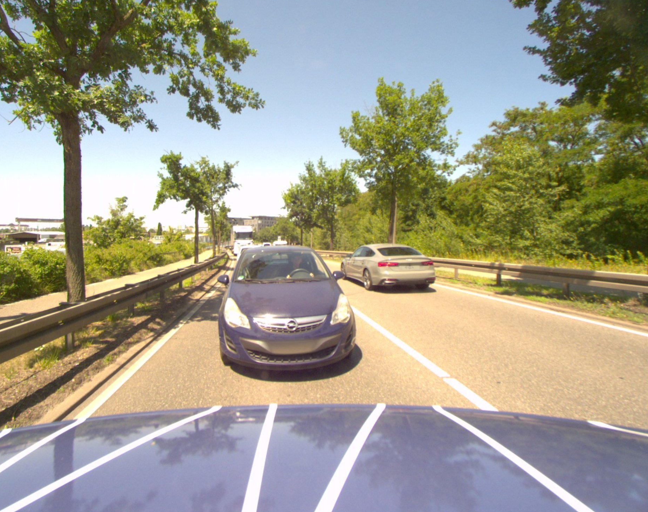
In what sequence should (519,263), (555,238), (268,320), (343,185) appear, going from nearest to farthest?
(268,320) → (519,263) → (555,238) → (343,185)

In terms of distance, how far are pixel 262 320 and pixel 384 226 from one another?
110 ft

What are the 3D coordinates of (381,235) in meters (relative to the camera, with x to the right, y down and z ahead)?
(5.80, -2.28, 35.49)

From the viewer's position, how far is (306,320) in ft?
11.5

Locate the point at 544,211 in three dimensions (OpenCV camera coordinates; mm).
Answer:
(14482, -3054, 24153)

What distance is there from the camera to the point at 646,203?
56.7 feet

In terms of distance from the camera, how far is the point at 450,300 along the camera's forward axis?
29.2ft

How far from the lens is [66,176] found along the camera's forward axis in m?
4.51

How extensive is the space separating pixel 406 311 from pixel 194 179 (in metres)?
12.9

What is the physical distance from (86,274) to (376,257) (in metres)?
9.99

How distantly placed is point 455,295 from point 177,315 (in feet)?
24.4

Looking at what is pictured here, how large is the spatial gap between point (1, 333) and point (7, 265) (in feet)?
10.9

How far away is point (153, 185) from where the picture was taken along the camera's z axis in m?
16.1

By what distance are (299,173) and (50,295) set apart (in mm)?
23011

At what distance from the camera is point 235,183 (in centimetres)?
2947

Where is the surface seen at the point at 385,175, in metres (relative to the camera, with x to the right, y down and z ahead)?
(3.66, -5.09, 20.76)

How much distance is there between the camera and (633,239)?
19.9m

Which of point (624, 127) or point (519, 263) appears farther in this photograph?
point (519, 263)

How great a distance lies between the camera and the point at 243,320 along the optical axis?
3.50 m

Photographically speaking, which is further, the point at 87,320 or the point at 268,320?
the point at 87,320

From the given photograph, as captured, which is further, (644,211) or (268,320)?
(644,211)

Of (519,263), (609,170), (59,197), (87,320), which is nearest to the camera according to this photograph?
(87,320)

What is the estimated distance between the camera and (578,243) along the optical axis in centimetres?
2150
